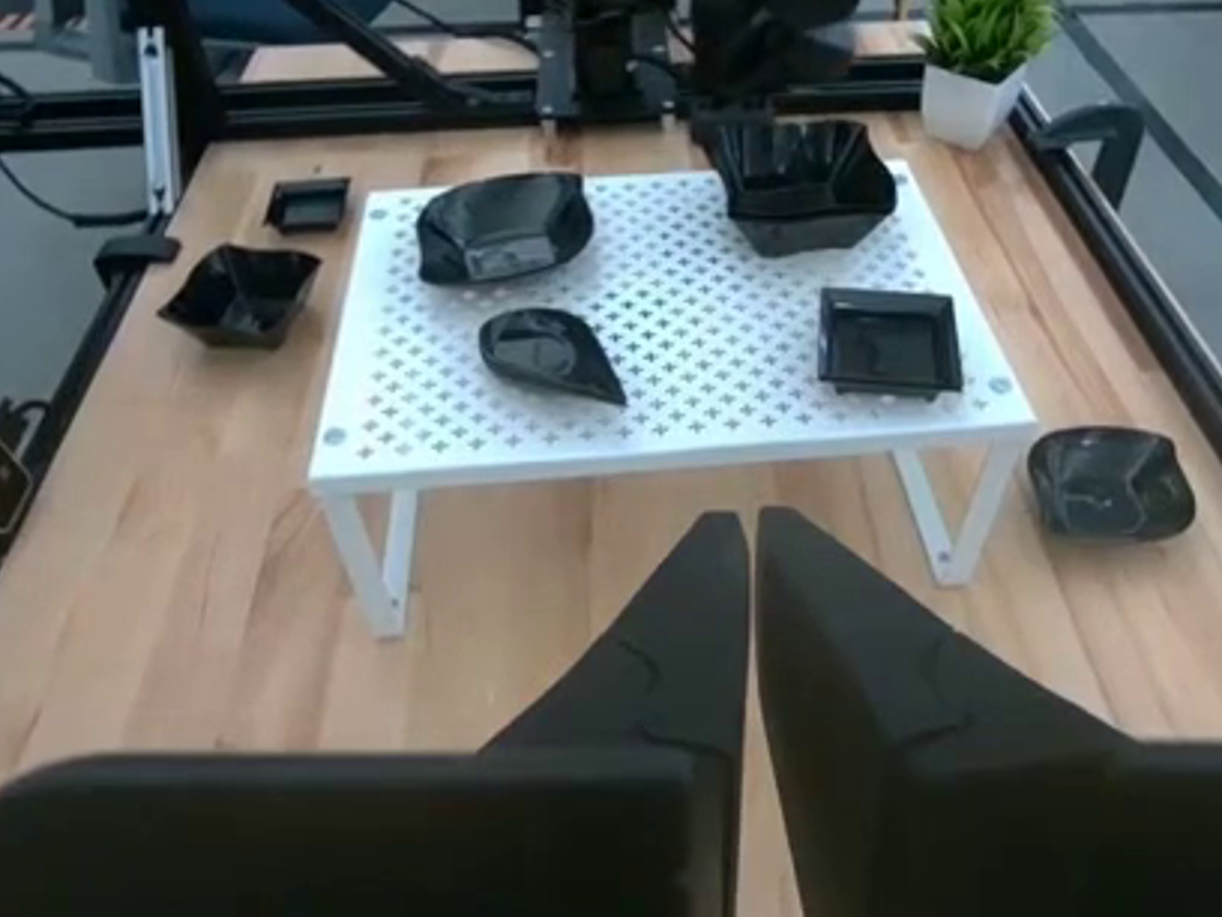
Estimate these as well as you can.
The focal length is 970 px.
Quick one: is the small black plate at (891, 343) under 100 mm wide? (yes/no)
yes

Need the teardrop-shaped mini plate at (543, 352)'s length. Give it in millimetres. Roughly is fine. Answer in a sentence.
It measures roughly 61 mm.

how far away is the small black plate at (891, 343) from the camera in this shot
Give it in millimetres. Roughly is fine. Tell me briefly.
441 mm.

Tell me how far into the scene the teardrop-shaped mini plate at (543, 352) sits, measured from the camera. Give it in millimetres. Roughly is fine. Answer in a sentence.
The camera is 430 mm from the teardrop-shaped mini plate at (543, 352).

